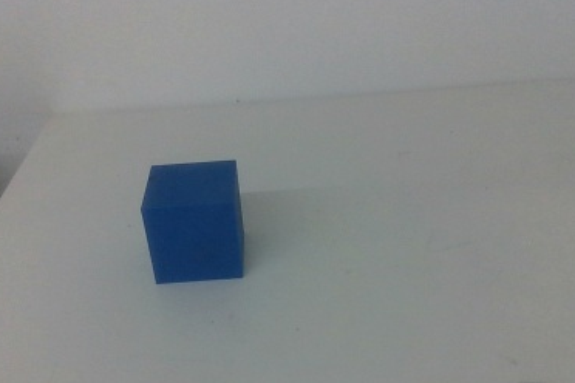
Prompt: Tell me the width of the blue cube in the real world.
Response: Approx. 5.3 cm

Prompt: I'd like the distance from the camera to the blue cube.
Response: Approx. 37.2 cm

